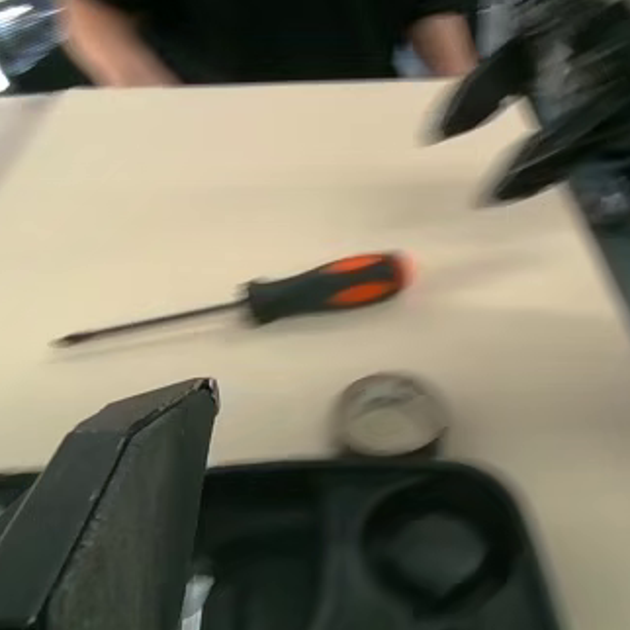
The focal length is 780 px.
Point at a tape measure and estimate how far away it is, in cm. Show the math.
Pixel: (388, 417)
Edges: (335, 415), (447, 415)
Apparent span = 447 − 335 = 112 px
Actual span ≈ 4.9 cm
Depth = focal length × actual span / apparent span = 780 × 4.9 / 112 = 34.1 cm
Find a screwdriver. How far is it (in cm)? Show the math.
Pixel: (362, 280)
Edges: (53, 342), (408, 271)
Apparent span = √((408 − 53)² + (342 − 271)²) = 362 px
Actual span ≈ 18.6 cm
Depth = focal length × actual span / apparent span = 780 × 18.6 / 362 = 40.1 cm
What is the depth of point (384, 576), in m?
0.264
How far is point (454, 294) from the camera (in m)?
0.422
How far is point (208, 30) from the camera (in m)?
0.872
